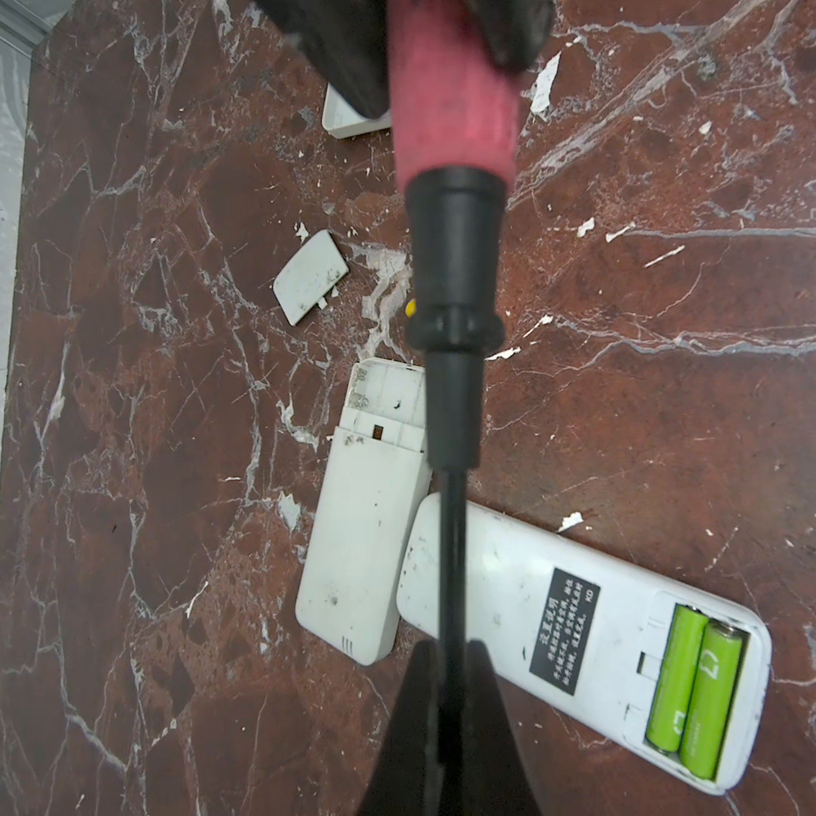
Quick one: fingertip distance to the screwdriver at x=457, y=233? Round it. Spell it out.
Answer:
Eight centimetres.
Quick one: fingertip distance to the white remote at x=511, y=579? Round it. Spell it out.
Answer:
Nine centimetres.
